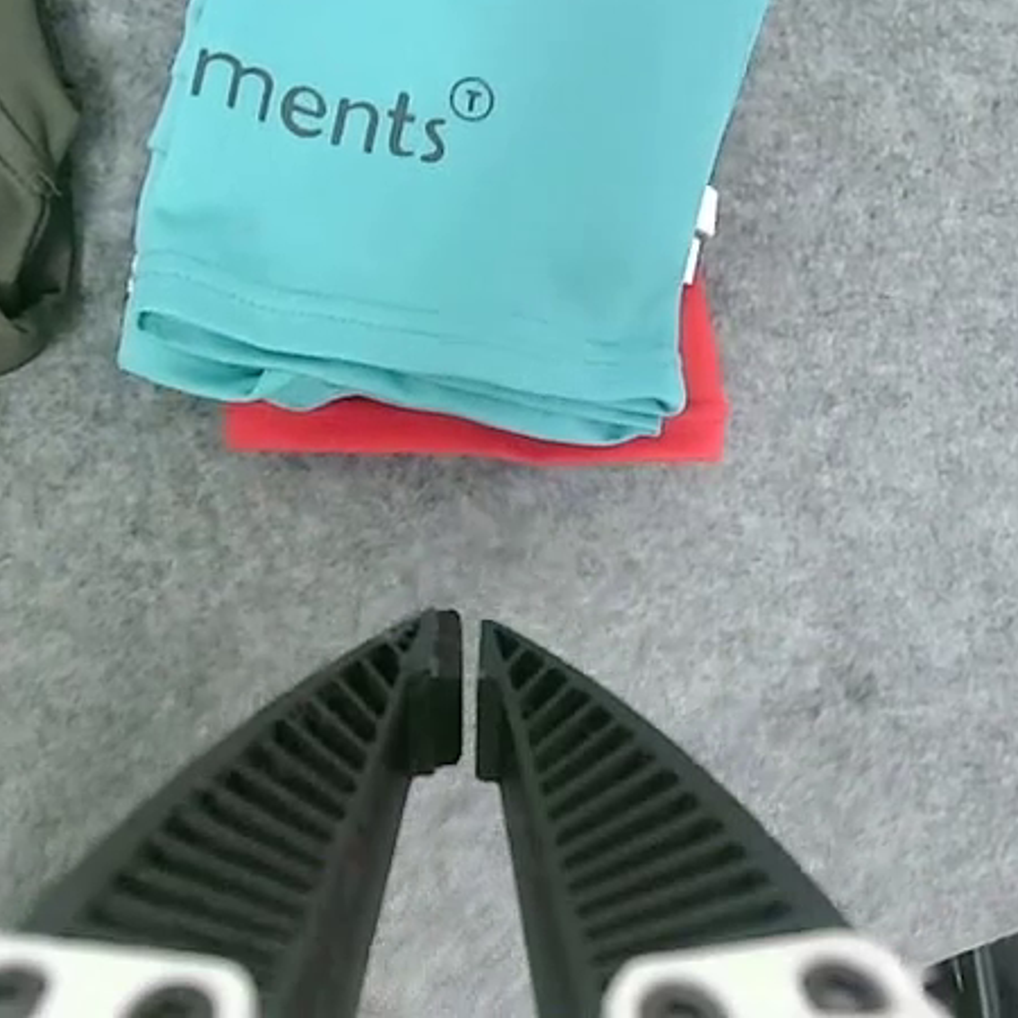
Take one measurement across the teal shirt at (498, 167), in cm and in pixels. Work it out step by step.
Actual size ~ 14.2 cm
Edge pixels: (156, 127), (700, 192)
Size in pixels = sqrt((700 - 156)**2 + (192 - 127)**2) = 548 px
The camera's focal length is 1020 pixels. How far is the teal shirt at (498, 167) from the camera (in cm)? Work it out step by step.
Depth = focal length * actual size / size in pixels = 1020 * 14.2 / 548 = 26.4 cm
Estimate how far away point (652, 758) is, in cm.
10.3
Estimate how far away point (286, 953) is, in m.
0.078
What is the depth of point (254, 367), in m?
0.253
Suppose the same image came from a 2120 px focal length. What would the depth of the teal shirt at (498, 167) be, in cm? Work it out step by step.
Depth = focal length * actual size / size in pixels = 2120 * 14.2 / 548 = 54.9 cm
